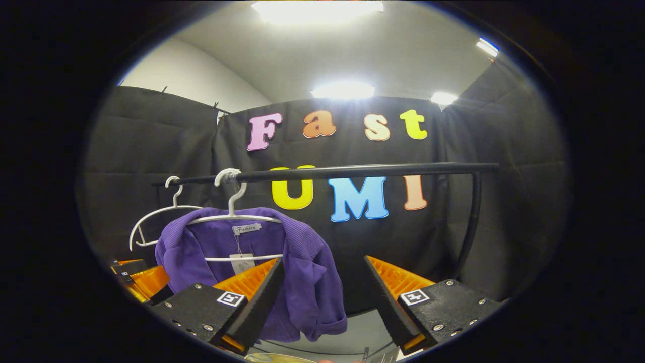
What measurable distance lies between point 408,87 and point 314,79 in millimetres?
1747

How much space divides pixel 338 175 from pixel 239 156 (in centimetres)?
112.2

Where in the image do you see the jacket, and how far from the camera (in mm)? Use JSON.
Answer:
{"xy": [307, 272], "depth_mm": 273}

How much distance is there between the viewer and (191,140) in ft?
3.025

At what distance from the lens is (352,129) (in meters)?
1.027

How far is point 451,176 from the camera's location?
828 millimetres

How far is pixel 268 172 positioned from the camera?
0.228 meters

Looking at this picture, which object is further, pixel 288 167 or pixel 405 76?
pixel 405 76

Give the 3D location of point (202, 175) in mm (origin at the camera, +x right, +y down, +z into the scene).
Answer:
(-961, -92, 1015)

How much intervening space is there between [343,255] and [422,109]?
4.511 feet

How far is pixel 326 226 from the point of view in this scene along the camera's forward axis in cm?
97.1

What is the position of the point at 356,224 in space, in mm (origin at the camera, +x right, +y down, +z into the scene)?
(203, 271, 959)

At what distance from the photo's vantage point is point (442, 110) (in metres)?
0.915

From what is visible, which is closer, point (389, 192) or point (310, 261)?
point (310, 261)

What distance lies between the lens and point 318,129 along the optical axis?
41.60 inches

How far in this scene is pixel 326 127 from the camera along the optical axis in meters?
1.052

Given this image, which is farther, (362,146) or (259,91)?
(259,91)

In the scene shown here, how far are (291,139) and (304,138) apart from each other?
0.090 metres
